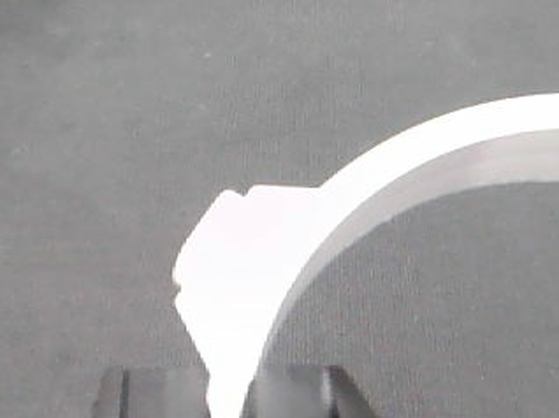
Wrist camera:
depth of the spot at (554, 132) ... 15.6 cm
the spot at (501, 190) camera range ... 54.9 cm
the spot at (6, 34) or the spot at (463, 281) nearer camera ... the spot at (463, 281)
distance between the spot at (463, 281) and the spot at (501, 190) ... 8.1 cm
far object the spot at (421, 208) vs the spot at (145, 20) ... the spot at (145, 20)
